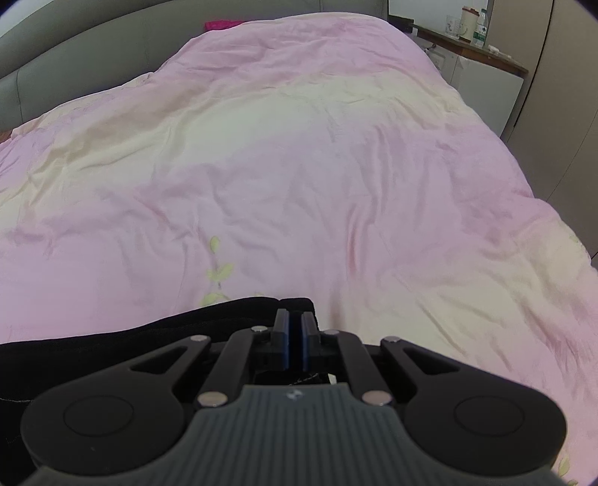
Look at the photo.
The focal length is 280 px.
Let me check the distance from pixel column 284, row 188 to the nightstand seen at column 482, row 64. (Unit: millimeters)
1210 millimeters
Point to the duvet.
column 299, row 150
